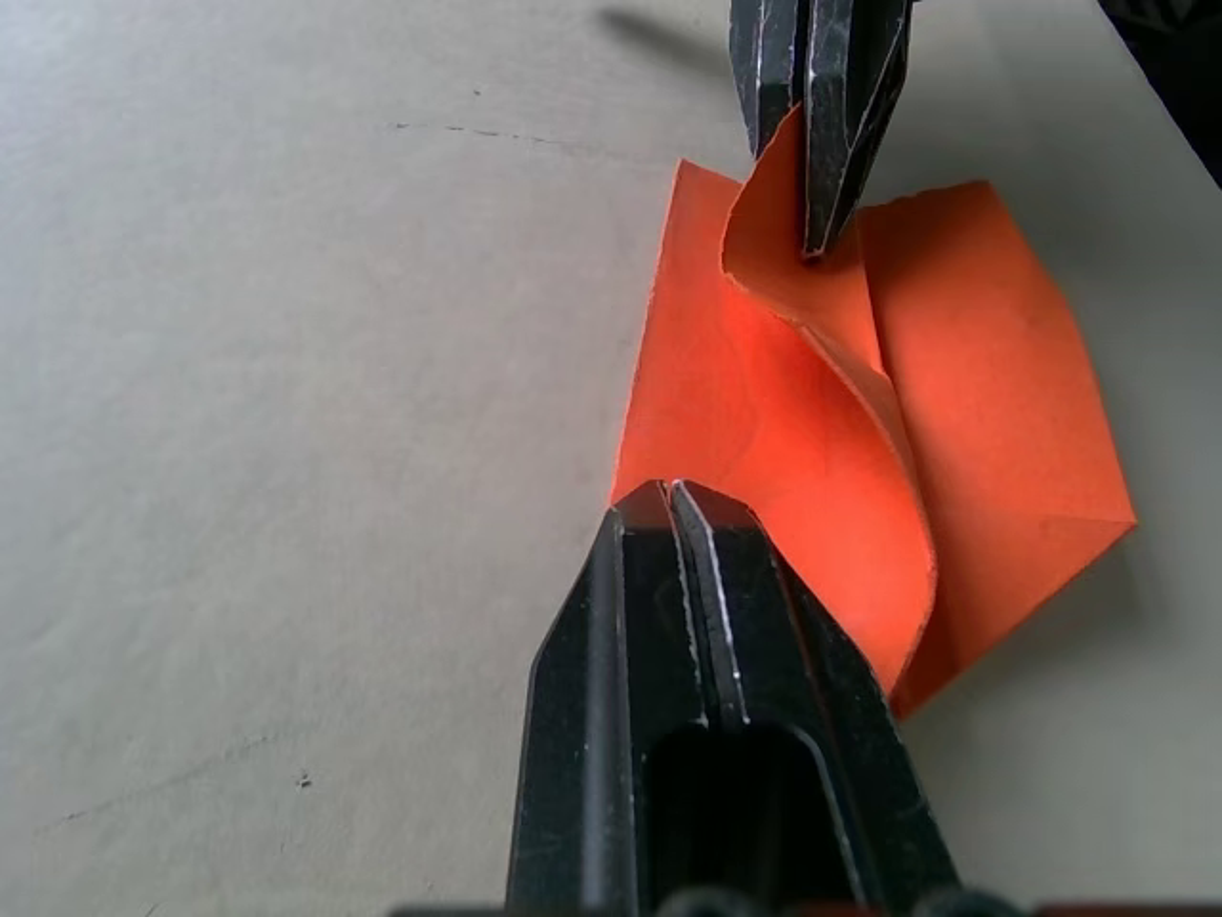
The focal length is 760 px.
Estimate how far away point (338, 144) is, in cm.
14.4
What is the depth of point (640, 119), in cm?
16.5
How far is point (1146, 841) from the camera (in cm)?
9.7
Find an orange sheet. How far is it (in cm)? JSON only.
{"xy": [892, 396], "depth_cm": 12.5}
